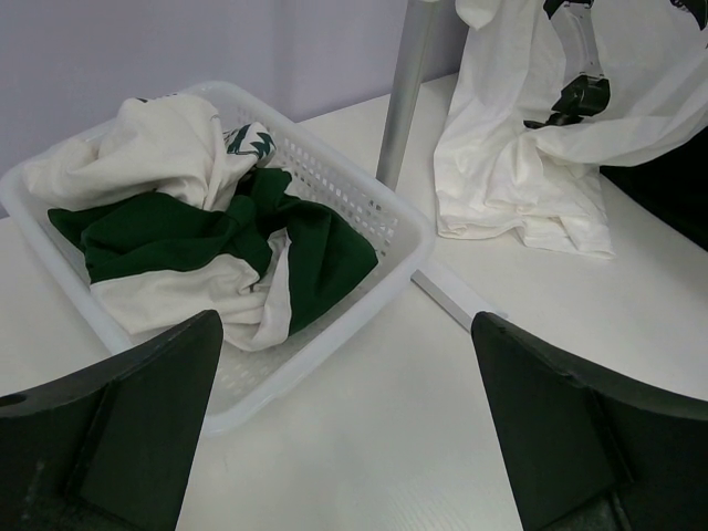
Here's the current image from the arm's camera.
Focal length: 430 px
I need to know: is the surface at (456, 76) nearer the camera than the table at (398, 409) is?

nope

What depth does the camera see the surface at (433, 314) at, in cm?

Roughly 45.0 cm.

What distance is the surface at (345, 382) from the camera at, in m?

That's 0.404 m.

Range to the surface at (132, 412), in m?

0.089 m or so.

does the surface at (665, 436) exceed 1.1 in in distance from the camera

yep

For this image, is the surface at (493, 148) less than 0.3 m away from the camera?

nope

